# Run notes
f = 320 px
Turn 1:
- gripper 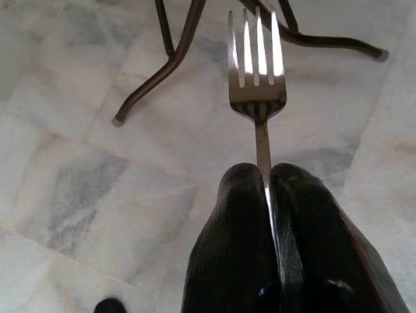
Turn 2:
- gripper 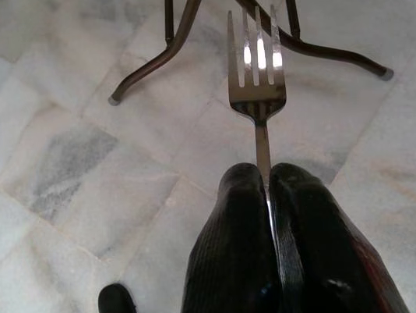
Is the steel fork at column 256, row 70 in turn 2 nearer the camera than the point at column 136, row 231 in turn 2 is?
Yes
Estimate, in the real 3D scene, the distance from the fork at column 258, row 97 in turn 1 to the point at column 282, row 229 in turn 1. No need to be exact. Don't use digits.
Six centimetres
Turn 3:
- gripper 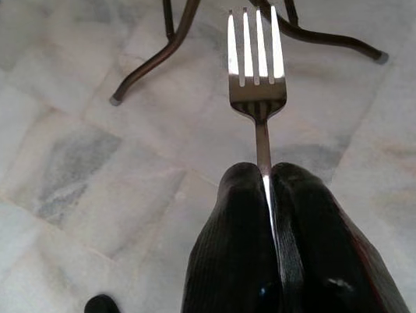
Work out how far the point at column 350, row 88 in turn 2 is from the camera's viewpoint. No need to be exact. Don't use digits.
Seventy centimetres
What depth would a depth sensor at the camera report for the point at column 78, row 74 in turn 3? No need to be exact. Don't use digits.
Eighty-seven centimetres
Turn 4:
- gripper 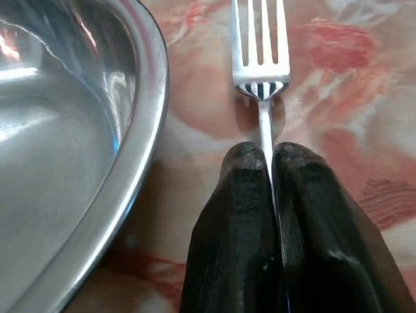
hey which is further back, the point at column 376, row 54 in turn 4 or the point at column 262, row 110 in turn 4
The point at column 376, row 54 in turn 4
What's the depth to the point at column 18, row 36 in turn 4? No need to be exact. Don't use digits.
Thirteen centimetres
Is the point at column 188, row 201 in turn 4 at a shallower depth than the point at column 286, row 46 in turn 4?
Yes
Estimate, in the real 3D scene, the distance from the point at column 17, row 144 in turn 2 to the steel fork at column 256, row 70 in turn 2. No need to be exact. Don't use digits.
Ninety centimetres
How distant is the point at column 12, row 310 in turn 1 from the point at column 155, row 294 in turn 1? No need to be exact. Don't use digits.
Thirty-five centimetres
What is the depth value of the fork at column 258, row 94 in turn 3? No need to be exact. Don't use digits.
Twelve centimetres
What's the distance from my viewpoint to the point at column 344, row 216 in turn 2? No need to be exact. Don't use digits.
Seven centimetres
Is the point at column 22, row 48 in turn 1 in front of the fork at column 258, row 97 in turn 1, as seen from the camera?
No
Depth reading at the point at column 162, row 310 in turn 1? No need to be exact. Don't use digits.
Sixty-six centimetres
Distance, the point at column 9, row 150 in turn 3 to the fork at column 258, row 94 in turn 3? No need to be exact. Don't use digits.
Ninety-two centimetres
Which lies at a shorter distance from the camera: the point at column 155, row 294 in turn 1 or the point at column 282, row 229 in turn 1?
The point at column 282, row 229 in turn 1
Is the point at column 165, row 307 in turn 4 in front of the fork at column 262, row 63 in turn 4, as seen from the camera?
Yes
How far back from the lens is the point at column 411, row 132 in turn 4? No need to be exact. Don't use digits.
Twelve centimetres
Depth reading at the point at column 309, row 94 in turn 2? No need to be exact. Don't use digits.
Seventy-one centimetres
